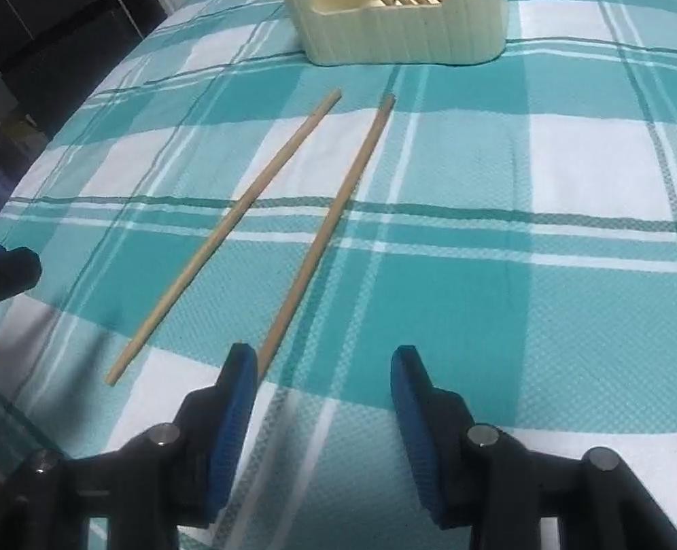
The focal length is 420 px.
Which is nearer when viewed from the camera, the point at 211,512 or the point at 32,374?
the point at 211,512

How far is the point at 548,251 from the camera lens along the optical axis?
0.167m

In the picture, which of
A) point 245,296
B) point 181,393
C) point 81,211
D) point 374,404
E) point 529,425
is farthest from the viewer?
point 81,211

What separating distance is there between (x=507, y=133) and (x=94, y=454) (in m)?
0.276

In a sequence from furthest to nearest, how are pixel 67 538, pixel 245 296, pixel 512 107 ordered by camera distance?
pixel 512 107, pixel 245 296, pixel 67 538

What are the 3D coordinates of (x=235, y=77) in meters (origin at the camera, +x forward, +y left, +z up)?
(0.330, 0.090, 0.173)

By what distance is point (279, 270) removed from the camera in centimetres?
20.2

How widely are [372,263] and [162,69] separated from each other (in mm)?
380

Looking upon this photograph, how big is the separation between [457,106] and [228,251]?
0.160 metres

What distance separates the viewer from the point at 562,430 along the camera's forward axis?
12.7 centimetres

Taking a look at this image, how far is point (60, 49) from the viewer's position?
919 millimetres

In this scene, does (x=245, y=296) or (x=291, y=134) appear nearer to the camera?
(x=245, y=296)

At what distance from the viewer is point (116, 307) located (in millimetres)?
220

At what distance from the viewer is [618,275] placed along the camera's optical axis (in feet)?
0.493

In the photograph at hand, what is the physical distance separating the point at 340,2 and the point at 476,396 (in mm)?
255

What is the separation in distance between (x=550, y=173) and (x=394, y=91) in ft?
0.389

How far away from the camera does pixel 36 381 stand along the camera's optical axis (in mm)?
205

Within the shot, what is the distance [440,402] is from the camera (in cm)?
8.4

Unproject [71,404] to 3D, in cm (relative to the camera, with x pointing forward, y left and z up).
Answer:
(18.9, 14.6, -7.5)

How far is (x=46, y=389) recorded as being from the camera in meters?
0.200

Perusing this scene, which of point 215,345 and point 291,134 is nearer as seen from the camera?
point 215,345

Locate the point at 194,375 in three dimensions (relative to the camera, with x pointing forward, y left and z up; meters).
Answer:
(0.181, 0.066, -0.047)

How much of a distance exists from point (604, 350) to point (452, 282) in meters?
0.071
